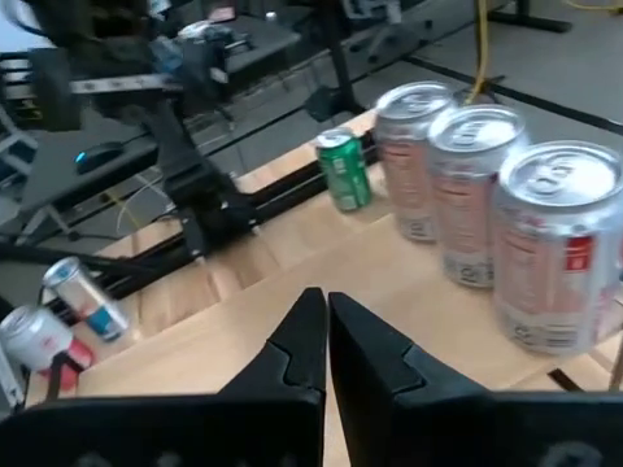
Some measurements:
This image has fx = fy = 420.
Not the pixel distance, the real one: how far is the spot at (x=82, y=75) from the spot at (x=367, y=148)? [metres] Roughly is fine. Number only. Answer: 0.52
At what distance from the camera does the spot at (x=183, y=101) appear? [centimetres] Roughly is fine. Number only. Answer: 39
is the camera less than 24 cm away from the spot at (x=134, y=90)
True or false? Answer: false
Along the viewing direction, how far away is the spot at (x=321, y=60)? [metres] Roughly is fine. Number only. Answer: 3.40
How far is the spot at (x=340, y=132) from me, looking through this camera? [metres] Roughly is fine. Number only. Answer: 0.62
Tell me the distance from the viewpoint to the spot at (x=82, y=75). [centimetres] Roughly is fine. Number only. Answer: 35
